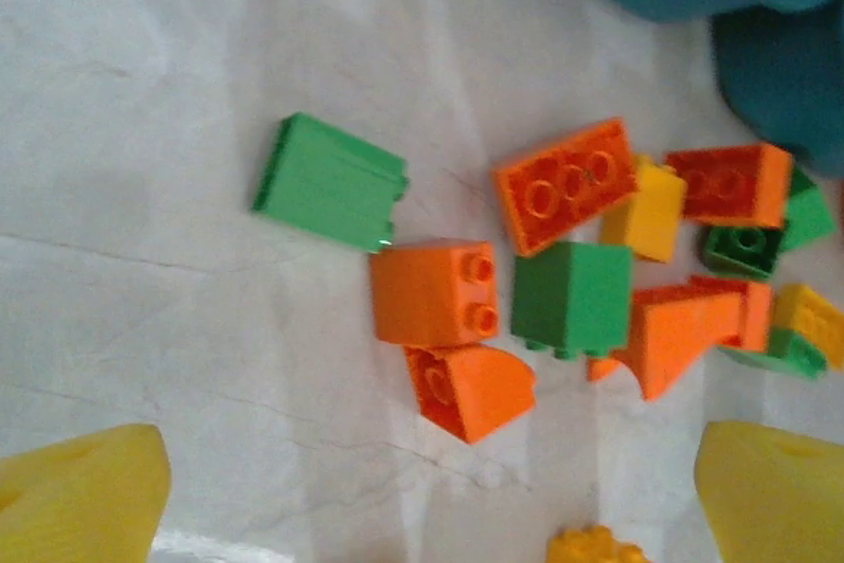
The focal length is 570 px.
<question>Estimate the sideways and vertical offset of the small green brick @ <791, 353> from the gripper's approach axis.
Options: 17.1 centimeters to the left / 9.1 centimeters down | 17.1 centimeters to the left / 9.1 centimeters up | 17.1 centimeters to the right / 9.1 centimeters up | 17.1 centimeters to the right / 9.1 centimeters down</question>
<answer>17.1 centimeters to the right / 9.1 centimeters down</answer>
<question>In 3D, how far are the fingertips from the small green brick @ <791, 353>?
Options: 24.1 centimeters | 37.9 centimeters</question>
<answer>24.1 centimeters</answer>
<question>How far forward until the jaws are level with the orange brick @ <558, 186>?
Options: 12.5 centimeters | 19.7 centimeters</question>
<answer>12.5 centimeters</answer>
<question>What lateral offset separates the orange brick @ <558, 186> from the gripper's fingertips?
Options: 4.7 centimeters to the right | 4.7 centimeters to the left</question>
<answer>4.7 centimeters to the right</answer>
